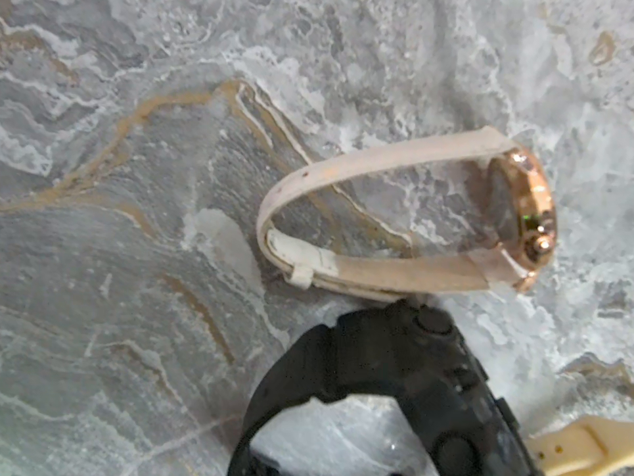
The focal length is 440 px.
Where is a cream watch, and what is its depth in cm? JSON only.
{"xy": [504, 265], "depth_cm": 12.1}
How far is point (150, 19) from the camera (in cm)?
10.3
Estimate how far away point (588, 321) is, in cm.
14.3
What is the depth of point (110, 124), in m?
0.106
